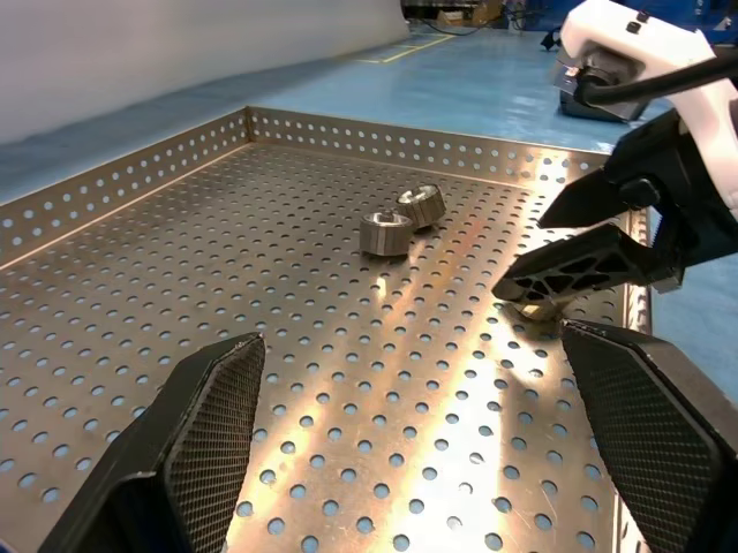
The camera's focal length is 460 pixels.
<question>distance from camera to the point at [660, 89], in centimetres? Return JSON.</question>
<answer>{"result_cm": 14.1}</answer>
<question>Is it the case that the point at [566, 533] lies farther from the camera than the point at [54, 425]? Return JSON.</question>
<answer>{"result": false}</answer>
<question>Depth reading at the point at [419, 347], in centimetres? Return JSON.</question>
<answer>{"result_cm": 23.2}</answer>
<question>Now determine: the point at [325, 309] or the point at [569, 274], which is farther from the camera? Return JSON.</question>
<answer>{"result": "point at [325, 309]"}</answer>
